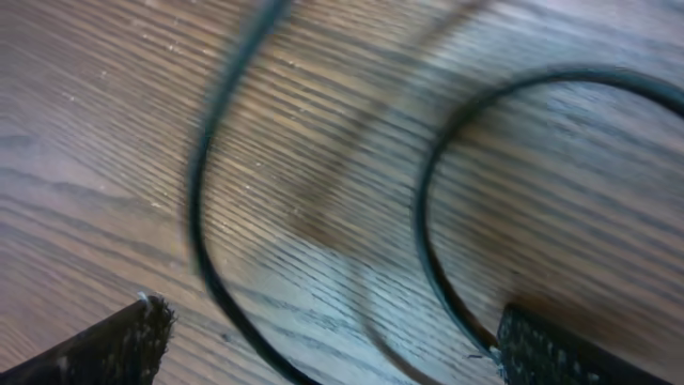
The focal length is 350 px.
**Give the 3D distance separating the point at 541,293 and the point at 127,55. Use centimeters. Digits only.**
17.5

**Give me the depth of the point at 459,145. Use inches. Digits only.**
4.1

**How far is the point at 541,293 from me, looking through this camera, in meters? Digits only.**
0.102

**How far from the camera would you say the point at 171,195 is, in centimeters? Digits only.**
14.5

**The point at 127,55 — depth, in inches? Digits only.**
5.6

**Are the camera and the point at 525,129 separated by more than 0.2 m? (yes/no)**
no

